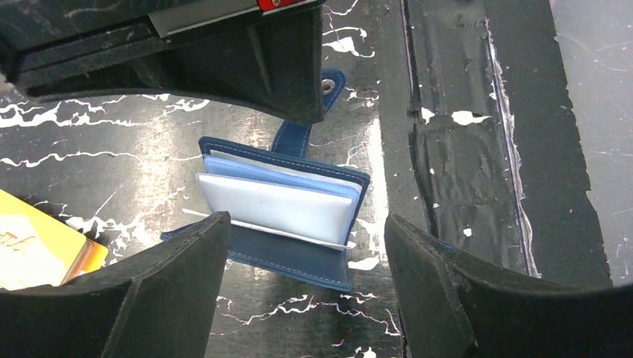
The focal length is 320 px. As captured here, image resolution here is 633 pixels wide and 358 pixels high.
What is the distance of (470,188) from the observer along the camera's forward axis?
0.25 meters

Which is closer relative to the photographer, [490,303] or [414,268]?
[490,303]

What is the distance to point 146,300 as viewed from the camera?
76mm

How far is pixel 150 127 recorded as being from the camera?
26.2cm

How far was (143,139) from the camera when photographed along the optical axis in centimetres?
26.0

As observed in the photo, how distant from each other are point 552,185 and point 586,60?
112 mm

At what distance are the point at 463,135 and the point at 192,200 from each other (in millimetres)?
219

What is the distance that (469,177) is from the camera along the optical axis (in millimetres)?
249

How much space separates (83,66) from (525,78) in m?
0.30

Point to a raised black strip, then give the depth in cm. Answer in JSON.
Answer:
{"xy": [455, 142], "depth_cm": 25.5}

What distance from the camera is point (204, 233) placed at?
0.382ft

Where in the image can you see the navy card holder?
[295,253]

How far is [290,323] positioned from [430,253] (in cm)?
16.5

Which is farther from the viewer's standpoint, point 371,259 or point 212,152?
point 371,259

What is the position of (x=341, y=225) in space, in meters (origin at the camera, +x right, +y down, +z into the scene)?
(0.016, 0.022, 0.163)

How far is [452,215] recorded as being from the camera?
0.24 m

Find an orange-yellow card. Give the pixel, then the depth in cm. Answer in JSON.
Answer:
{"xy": [37, 250], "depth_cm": 23.0}

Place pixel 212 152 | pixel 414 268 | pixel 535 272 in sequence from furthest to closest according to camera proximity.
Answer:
1. pixel 535 272
2. pixel 212 152
3. pixel 414 268

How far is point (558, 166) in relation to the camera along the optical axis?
0.801 feet

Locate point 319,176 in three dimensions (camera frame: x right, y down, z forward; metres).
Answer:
(0.004, -0.003, 0.166)
